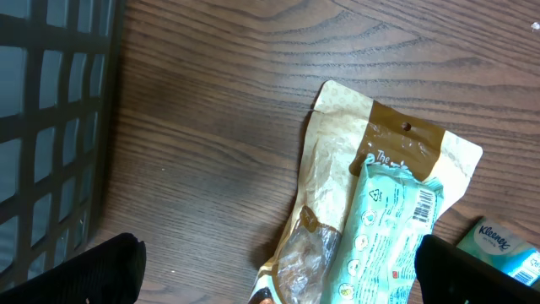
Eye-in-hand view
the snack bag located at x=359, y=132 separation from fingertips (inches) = 5.8
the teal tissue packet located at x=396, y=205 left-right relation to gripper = right
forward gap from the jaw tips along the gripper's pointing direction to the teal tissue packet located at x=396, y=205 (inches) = 3.8
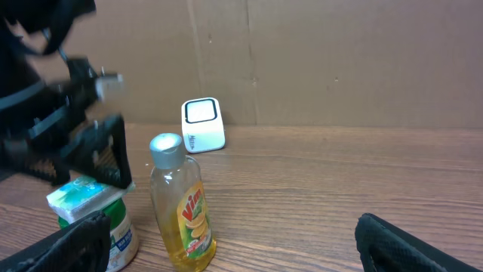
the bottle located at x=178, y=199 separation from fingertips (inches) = 6.2
